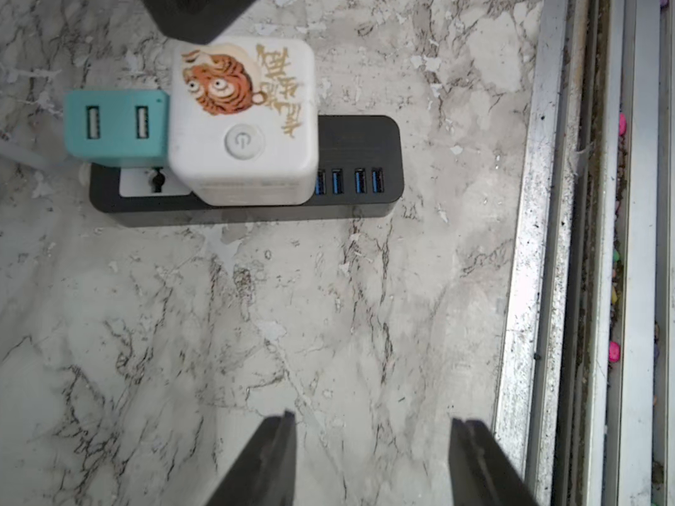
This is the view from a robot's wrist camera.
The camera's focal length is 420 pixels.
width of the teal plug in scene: 3.8 centimeters
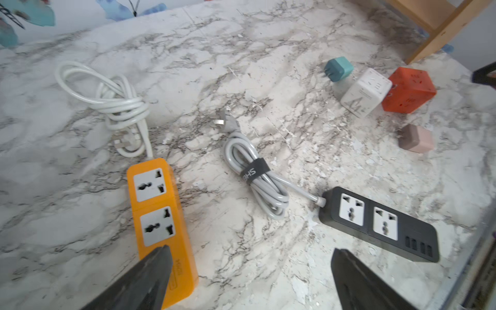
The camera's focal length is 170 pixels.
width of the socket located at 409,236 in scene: 5.4 centimeters
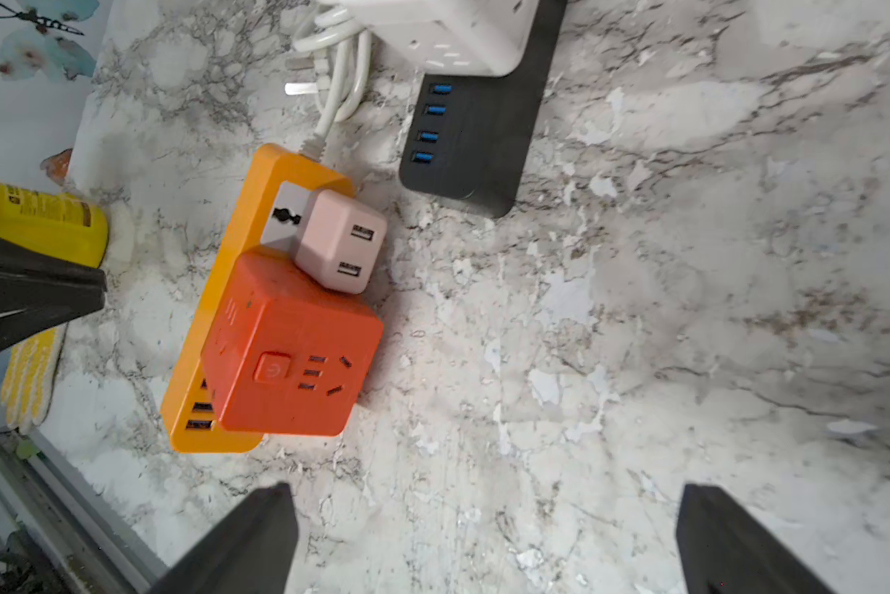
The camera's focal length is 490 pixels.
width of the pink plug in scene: 4.2 centimeters
